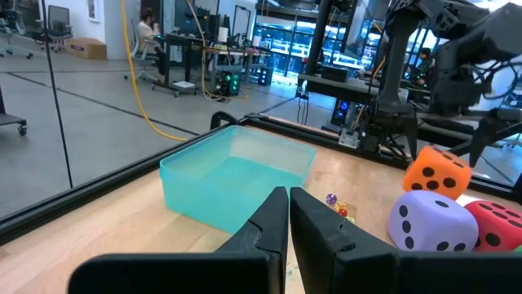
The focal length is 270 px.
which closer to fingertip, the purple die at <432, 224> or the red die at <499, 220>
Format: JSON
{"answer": "purple die"}
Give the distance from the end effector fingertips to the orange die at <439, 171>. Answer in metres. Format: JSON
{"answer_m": 0.403}
